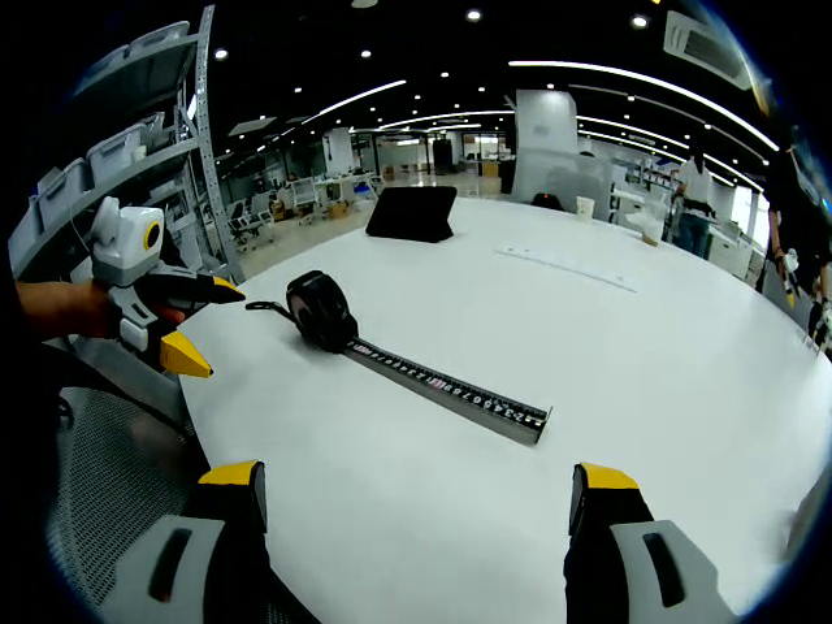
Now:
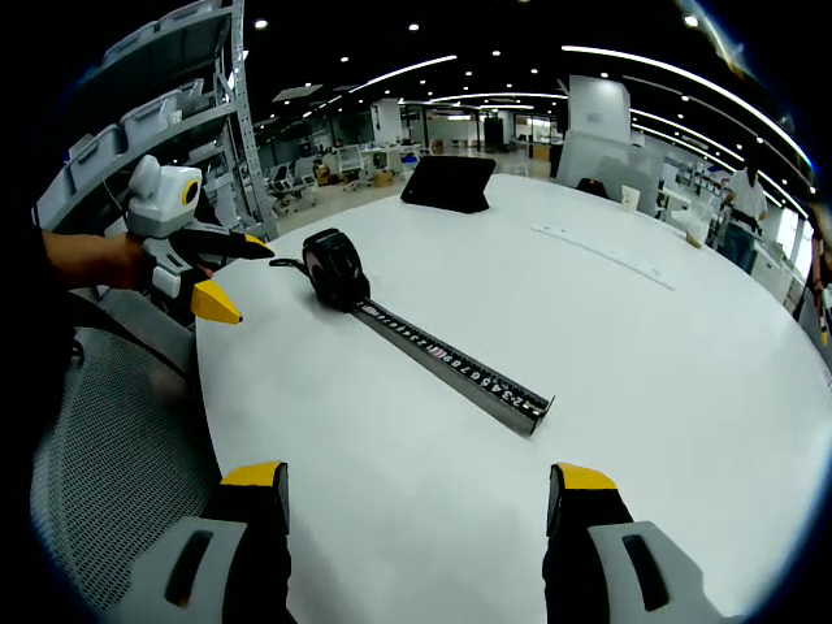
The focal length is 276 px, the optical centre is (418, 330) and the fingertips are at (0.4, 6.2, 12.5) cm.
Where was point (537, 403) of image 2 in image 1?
[536, 415]
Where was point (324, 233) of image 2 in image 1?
[308, 276]
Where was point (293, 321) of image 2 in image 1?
[280, 366]
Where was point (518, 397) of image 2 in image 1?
[519, 413]
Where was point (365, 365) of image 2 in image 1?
[361, 404]
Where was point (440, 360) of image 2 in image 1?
[440, 390]
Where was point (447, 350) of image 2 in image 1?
[446, 380]
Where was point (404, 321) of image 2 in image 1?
[399, 357]
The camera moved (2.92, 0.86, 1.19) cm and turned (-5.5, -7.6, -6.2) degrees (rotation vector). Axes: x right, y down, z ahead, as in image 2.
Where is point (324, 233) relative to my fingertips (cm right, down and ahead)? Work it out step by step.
In image 1: (308, 276)
Lens distortion: small
Corrected for the turn = (308, 276) rotated by (5.5, 7.6, 6.2) degrees = (354, 241)
Parallax in x = 354 - 324 = 30 px
Pixels from centre = 354 - 418 = -64 px
Depth = (focal length * move right - pixels from centre * move ahead) / parallax = (276 * 2.92 - (-64) * 1.19) / 30 = (805.92 - (-76.16)) / 30 = 882.08 / 30 = 29.4 cm
Right of the camera ~ -11.0 cm
Down from the camera ~ -11.3 cm
Offset = (right, down, depth) - fingertips = (-11.0, -11.3, 29.4) - (0.4, 6.2, 12.5) = (-11.4, -17.5, 16.9) cm
Between the fingers? no
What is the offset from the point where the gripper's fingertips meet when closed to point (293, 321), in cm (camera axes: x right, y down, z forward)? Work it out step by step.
In image 1: (280, 366)
Lens distortion: small
Corrected for the turn = (280, 366) rotated by (5.5, 7.6, 6.2) degrees = (322, 326)
Parallax in x = 322 - 293 = 29 px
Pixels from centre = 322 - 418 = -96 px
Depth = (focal length * move right - pixels from centre * move ahead) / parallax = (276 * 2.92 - (-96) * 1.19) / 29 = (805.92 - (-114.24)) / 29 = 920.16 / 29 = 31.7 cm
Right of the camera ~ -15.6 cm
Down from the camera ~ -1.1 cm
Offset = (right, down, depth) - fingertips = (-15.6, -1.1, 31.7) - (0.4, 6.2, 12.5) = (-16.0, -7.3, 19.2) cm
Between the fingers? no
